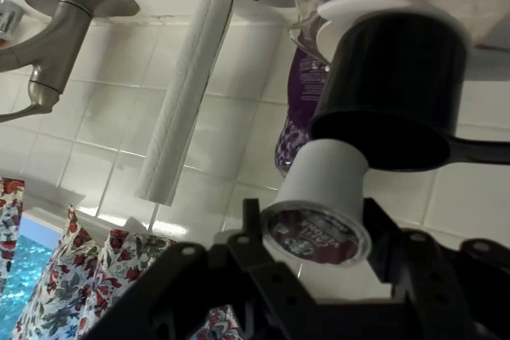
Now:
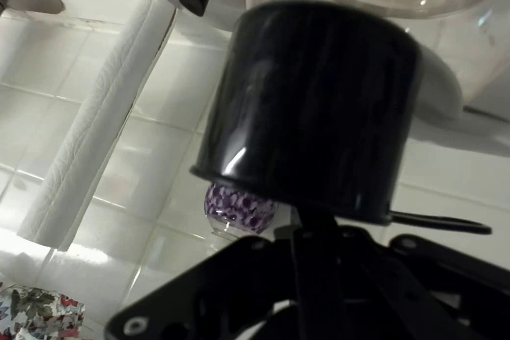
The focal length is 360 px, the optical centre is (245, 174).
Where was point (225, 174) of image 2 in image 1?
moved
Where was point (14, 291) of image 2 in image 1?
[137, 237]
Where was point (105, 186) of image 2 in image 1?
[190, 156]
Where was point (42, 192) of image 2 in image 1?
[148, 162]
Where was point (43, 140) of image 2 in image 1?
[137, 123]
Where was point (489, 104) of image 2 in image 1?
[499, 40]
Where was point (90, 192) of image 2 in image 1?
[183, 157]
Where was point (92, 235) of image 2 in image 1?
[185, 195]
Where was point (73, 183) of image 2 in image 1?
[170, 152]
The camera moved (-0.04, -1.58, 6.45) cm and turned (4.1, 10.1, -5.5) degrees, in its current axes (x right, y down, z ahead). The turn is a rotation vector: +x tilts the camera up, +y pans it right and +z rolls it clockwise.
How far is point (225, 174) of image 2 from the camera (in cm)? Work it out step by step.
Same point in image 1: it moved, so can't triangulate
Depth by eye ≈ 11.6 cm
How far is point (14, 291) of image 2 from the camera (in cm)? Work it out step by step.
Same point in image 1: (137, 237)
Lens distortion: small
With the camera's turn undone = (137, 237) rotated by (-4.1, -10.1, 5.5) degrees = (53, 255)
Shift in x = 53 − 14 = 39 px
Pixels from centre = 53 − 245 = -192 px
Depth = (focal length × move right − pixels from centre × move ahead) / shift = (360 × (-0.04) − (-192) × 6.45) / 39 = (-14.4 − (-1238.4)) / 39 = 1224 / 39 = 31.4 cm
